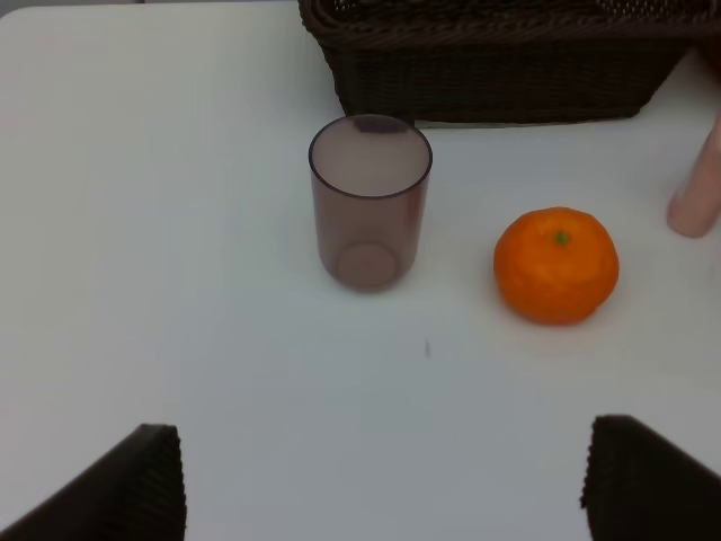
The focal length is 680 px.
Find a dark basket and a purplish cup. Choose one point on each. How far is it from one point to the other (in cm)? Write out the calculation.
Dark basket: pixel (496, 79), depth ≈ 49.5 cm
Purplish cup: pixel (370, 201), depth ≈ 36.7 cm
Difference in the image plane ≈ 13.6 cm
Depth difference = 49.5 − 36.7 = 12.8 cm
Distance = √(difference in the image plane² + depth difference²) = √(13.6² + 12.8²) = 18.7 cm
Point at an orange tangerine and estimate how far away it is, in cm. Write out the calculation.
Pixel: (557, 266)
Edge pixels: (493, 266), (619, 266)
Apparent span = 619 − 493 = 126 px
True span ≈ 7.3 cm
Depth = focal length × true span / apparent span = 680 × 7.3 / 126 = 39.4 cm
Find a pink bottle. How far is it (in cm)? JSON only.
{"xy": [700, 192], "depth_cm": 45.3}
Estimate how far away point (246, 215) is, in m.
0.480
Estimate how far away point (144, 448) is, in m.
0.102
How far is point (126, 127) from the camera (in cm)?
52.6
